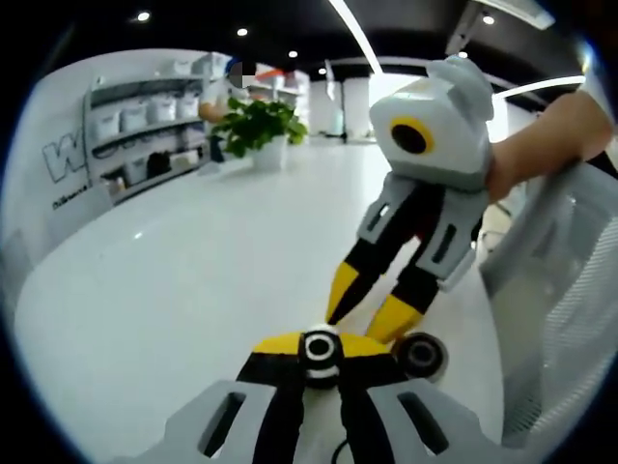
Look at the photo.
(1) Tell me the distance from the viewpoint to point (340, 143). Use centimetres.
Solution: I'd estimate 185.5 centimetres.
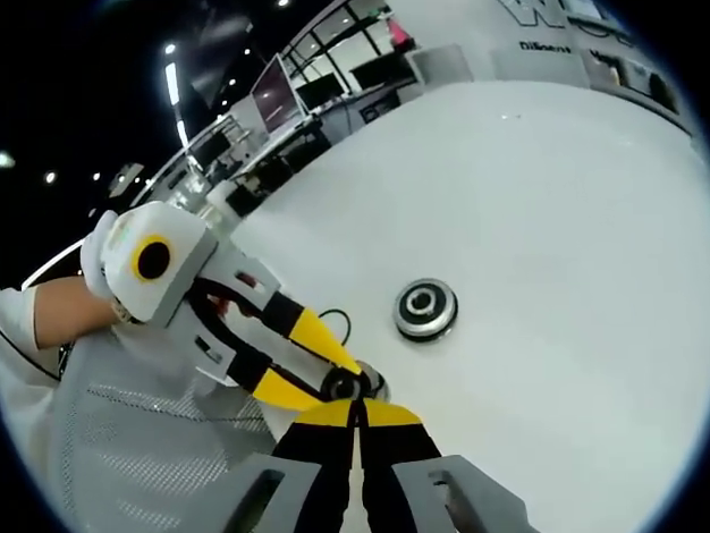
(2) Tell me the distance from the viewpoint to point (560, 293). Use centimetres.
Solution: I'd estimate 11.7 centimetres.
